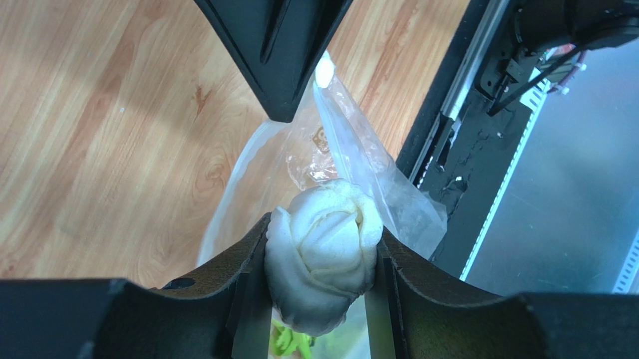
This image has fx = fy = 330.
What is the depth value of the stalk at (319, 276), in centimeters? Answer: 10.5 centimeters
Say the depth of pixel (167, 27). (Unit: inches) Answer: 10.2 inches
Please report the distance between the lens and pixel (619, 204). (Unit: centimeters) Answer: 52.6 centimeters
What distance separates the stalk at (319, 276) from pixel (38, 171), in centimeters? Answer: 25.4 centimeters
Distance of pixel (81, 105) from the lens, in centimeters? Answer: 24.4 centimeters
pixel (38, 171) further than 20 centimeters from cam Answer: Yes
